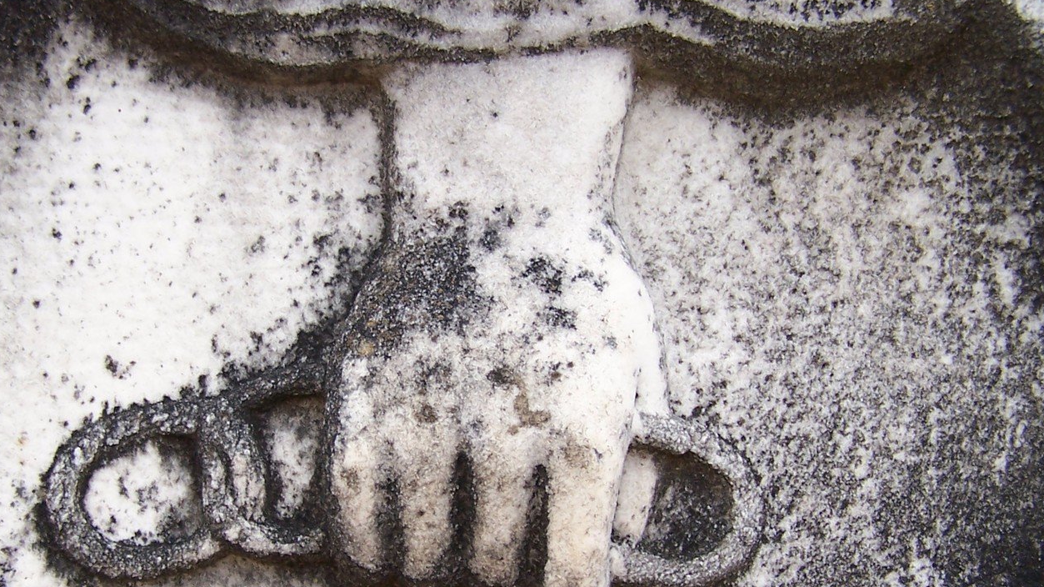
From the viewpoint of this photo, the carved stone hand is 333 millimeters away.
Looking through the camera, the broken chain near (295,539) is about 350 millimeters away.
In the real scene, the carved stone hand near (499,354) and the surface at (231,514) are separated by 76 millimeters, point to point.
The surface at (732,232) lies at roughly 373 millimeters from the camera.
